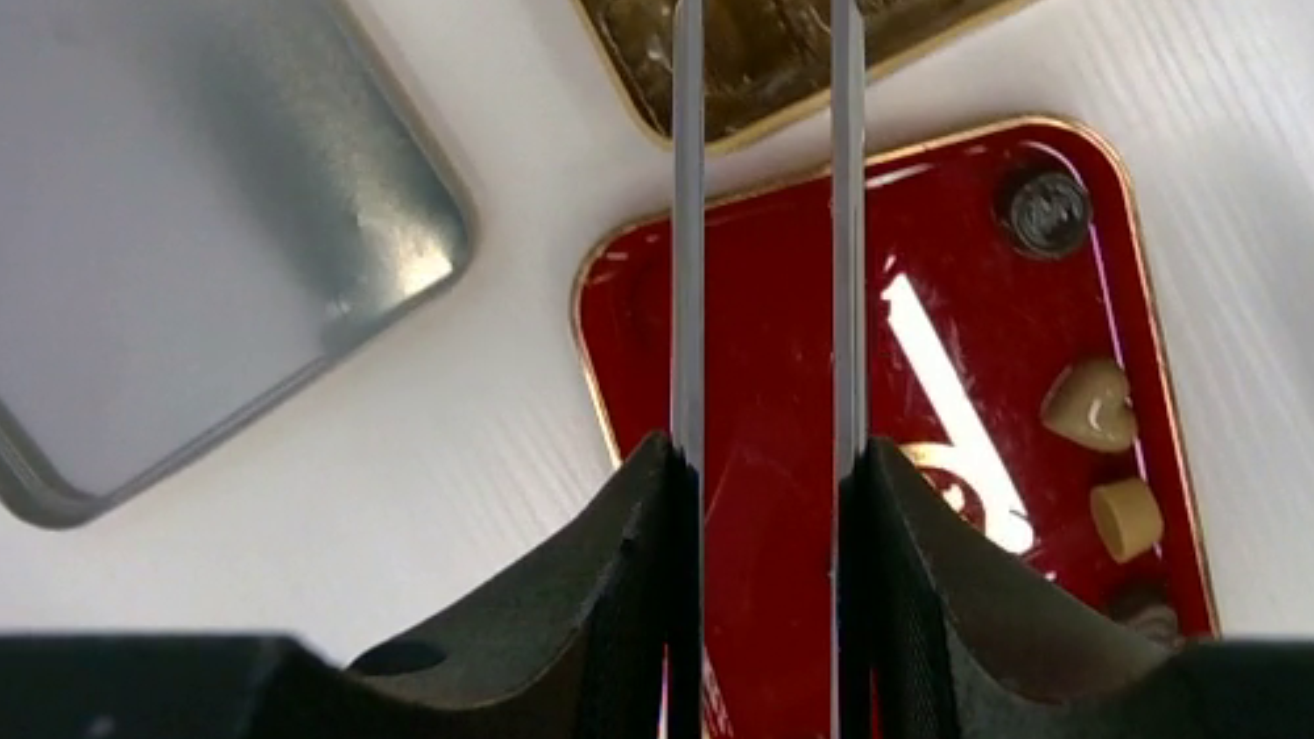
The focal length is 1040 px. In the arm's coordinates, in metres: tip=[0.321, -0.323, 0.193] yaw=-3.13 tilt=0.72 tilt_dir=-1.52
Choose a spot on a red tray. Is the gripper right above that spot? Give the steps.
Red tray: at (978, 319)
Where the gripper would land: (791, 308)
Gap right in the picture ≈ 0.058 m
Gap up in the picture ≈ -0.004 m
Picture right, in the arm's axes = (cos(yaw), sin(yaw)) = (cos(-3.13), sin(-3.13)) = (-1.000, -0.012)
Picture up, in the arm's axes = (-sin(yaw), cos(yaw)) = (0.012, -1.000)
Move = gap right × picture right + gap up × picture up = 0.058 × (-1.000, -0.012) + (-0.004) × (0.012, -1.000) = (-0.058, 0.003) m
Target = tip + move = (0.321, -0.323) + (-0.058, 0.003) = (0.263, -0.320) m
Length of the move = √((-0.058)² + 0.003²) = 0.058 m
Lined up (within 0.02 m)? 0.058 ≥ 0.02, so no
